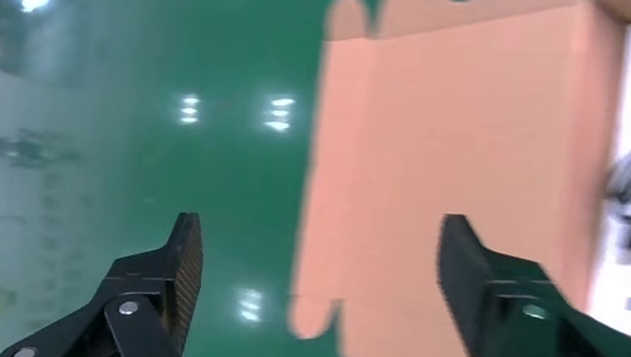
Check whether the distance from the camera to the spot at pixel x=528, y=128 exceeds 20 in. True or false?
false

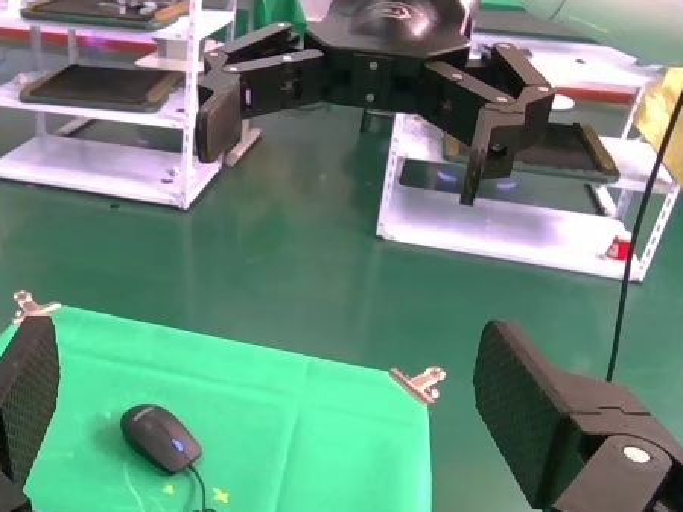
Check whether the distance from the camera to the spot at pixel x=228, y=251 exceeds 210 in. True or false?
false

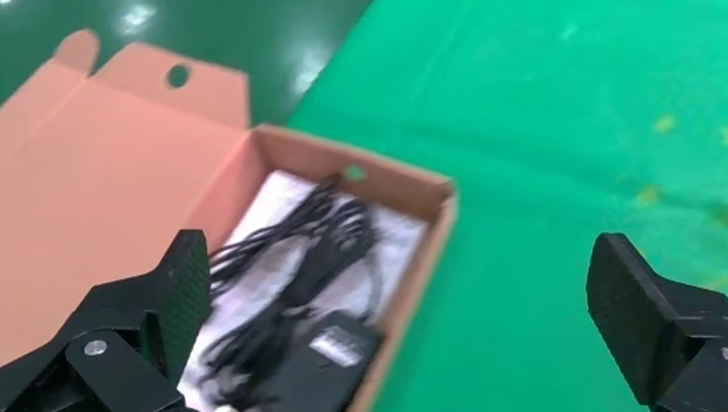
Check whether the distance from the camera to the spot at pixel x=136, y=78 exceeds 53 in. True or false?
false

